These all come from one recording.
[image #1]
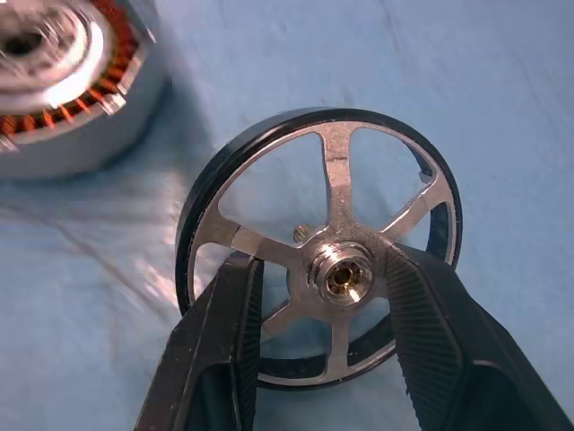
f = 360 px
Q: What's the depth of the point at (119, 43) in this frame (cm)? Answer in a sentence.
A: The distance between the lens and the point at (119, 43) is 12.8 cm.
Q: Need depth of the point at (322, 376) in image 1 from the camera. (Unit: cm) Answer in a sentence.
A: The point at (322, 376) in image 1 appears at a camera distance of 10.4 cm.
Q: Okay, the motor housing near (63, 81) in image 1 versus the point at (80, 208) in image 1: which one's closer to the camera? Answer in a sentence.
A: Of the motor housing near (63, 81) in image 1 and the point at (80, 208) in image 1, the camera is closer to the motor housing near (63, 81) in image 1.
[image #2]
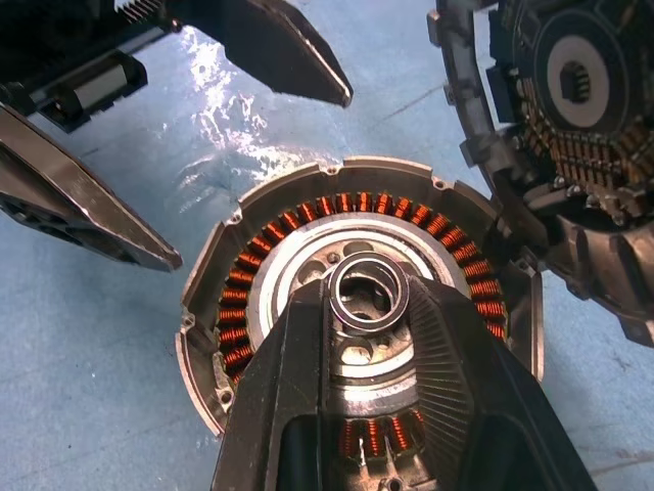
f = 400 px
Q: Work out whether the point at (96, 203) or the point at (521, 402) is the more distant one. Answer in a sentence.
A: As for the point at (96, 203) and the point at (521, 402), the farther away is the point at (96, 203).
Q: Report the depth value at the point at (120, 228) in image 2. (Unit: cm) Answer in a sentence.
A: The point at (120, 228) in image 2 lies at roughly 8.7 cm from the camera.
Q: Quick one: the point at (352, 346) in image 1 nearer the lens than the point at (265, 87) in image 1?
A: Yes
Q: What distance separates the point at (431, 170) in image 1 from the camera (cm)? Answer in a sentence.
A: From where the picture was taken, the point at (431, 170) in image 1 is about 9.7 cm away.
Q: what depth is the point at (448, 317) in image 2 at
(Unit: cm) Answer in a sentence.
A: Seen from the camera, the point at (448, 317) in image 2 lies at a depth of 7.7 cm.
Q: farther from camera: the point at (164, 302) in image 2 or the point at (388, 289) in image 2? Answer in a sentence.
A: Comparing the point at (388, 289) in image 2 and the point at (164, 302) in image 2, the more distant object is the point at (164, 302) in image 2.
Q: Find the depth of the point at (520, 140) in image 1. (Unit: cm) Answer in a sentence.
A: The point at (520, 140) in image 1 has a depth from the camera of 18.6 cm.
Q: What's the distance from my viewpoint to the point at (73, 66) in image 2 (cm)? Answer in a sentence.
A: Looking through the camera, the point at (73, 66) in image 2 is about 12.0 cm away.
